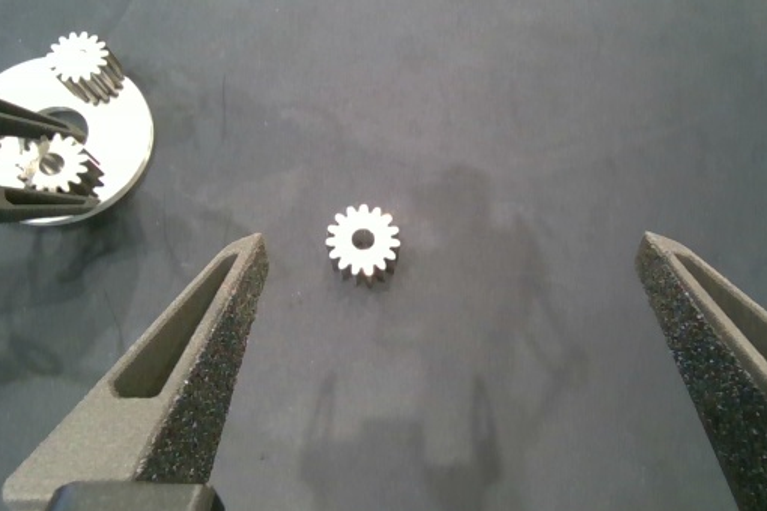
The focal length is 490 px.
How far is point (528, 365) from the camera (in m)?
0.344
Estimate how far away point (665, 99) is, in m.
0.412
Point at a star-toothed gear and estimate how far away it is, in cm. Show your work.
Position in the image: (60, 167)
Edges: (25, 159), (99, 168)
Apparent size = sqrt((99 - 25)**2 + (168 - 159)**2) = 75 px
Physical size ~ 5.0 cm
Depth = focal length * physical size / apparent size = 490 * 5.0 / 75 = 32.7 cm
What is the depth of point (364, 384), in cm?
33.5
